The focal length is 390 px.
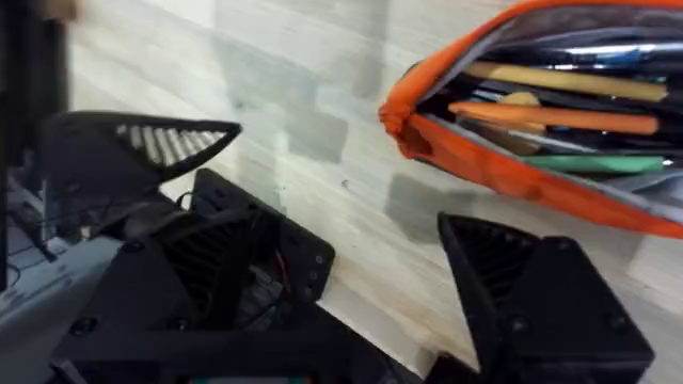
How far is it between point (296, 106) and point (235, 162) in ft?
0.356

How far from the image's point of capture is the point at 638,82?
0.723 feet

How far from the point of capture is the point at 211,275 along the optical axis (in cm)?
14.1

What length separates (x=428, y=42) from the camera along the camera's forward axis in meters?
0.310

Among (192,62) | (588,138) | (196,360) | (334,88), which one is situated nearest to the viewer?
(196,360)

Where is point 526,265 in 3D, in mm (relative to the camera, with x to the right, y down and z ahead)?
(63, 27, 136)

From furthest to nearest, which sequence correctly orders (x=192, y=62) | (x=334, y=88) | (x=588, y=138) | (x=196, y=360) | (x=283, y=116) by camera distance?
(x=192, y=62) > (x=283, y=116) > (x=334, y=88) > (x=588, y=138) > (x=196, y=360)

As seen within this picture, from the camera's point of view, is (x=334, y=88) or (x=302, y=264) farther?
(x=302, y=264)

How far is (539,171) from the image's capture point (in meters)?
0.204

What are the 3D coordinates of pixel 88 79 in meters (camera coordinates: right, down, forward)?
(-0.377, -0.156, 0.569)

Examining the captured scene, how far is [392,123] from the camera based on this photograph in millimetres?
243

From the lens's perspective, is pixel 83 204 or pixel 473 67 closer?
pixel 83 204

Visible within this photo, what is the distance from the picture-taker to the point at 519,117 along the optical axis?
0.796 ft

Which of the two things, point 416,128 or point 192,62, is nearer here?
point 416,128

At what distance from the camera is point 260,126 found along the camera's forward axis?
415 mm

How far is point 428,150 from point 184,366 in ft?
0.700

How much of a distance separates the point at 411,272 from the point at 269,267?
15.9 centimetres

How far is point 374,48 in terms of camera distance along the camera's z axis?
1.097 ft

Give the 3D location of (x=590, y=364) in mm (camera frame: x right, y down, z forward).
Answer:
(64, 46, 101)

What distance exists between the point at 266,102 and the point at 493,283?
0.326 m

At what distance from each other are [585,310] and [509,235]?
0.045 metres

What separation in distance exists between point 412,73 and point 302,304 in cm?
27.5

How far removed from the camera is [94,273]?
27.0 cm
